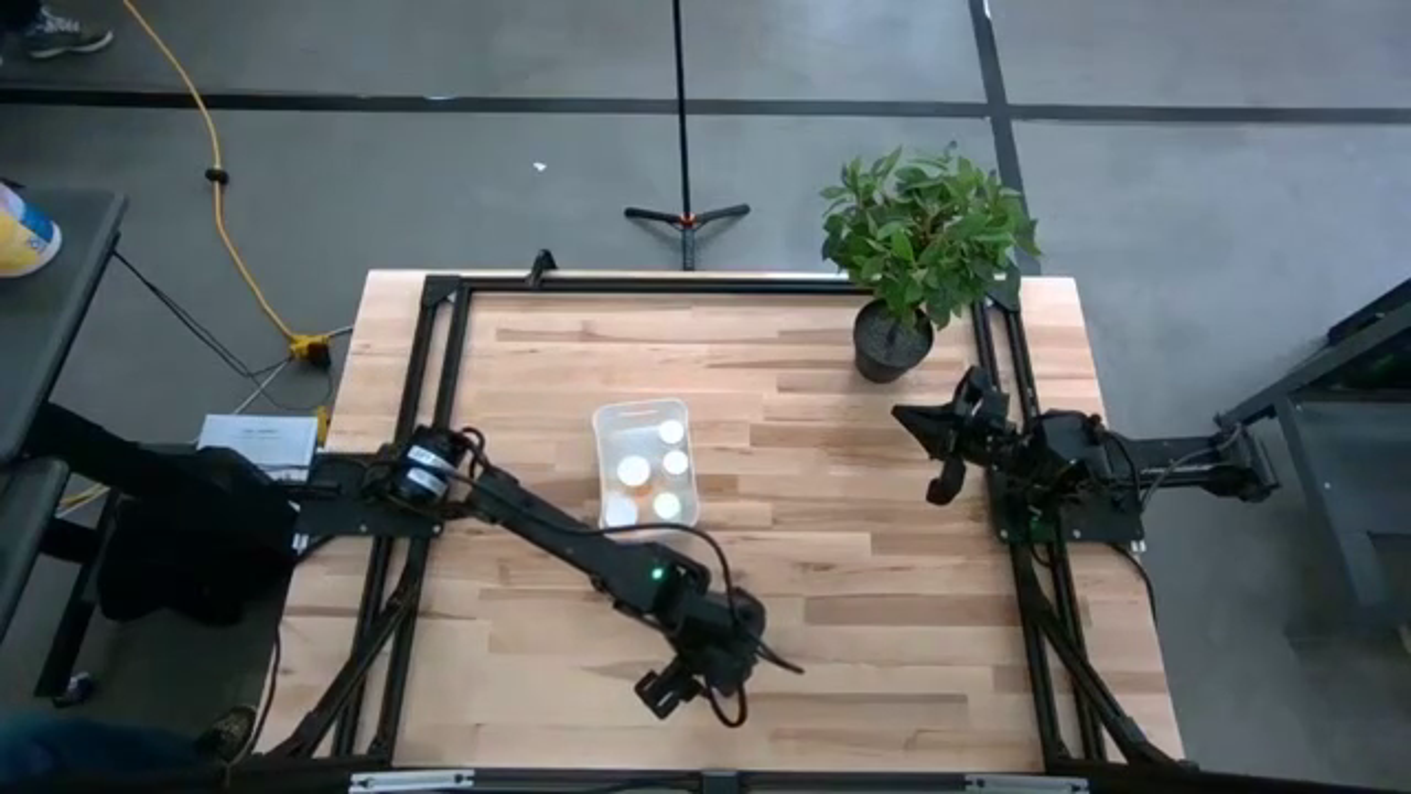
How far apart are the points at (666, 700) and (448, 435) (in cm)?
38.8
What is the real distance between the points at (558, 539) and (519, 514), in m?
0.047
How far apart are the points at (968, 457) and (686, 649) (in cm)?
41.6
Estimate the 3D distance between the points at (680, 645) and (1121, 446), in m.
0.588
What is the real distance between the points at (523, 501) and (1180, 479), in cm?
83.3
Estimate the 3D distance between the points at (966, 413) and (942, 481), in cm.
10.9
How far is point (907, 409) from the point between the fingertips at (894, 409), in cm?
1.7
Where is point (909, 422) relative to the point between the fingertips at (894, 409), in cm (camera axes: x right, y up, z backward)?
1.7, -1.7, 1.1
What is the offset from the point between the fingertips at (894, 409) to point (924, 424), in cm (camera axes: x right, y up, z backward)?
3.3, -1.9, 2.3
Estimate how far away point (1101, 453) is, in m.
0.857
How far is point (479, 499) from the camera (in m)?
0.663
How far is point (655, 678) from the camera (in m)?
0.828
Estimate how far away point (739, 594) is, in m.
0.880
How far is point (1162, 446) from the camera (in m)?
0.869
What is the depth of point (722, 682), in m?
0.780
